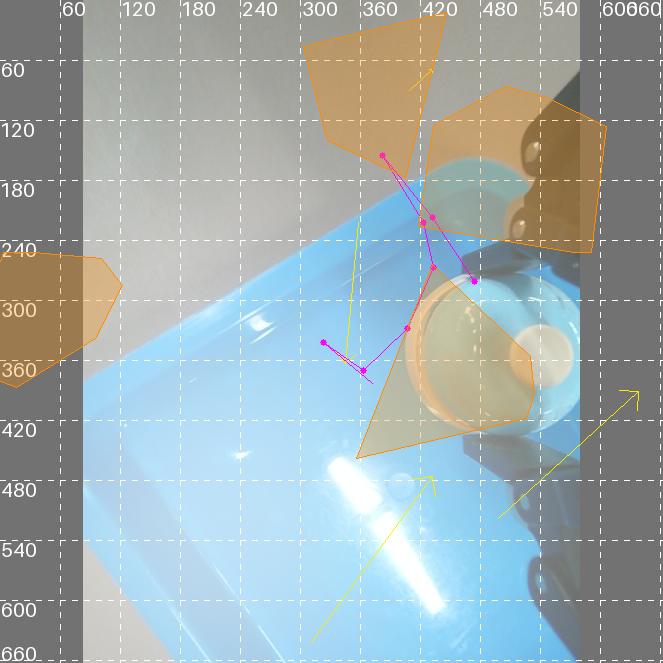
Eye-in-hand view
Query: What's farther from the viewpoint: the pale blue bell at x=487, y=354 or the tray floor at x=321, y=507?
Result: the tray floor
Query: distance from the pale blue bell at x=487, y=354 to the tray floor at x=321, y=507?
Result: 14.2 centimetres
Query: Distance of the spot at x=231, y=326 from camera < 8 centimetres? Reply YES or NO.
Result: NO
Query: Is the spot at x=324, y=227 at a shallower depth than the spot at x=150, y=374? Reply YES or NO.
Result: NO
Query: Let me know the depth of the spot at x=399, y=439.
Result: 22.5 centimetres
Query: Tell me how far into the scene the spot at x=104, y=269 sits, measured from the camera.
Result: 20.3 centimetres
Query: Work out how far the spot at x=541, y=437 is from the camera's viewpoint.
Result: 23.7 centimetres
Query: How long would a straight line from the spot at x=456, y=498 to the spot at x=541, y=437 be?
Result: 6.2 centimetres
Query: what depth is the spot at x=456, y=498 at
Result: 23.3 centimetres
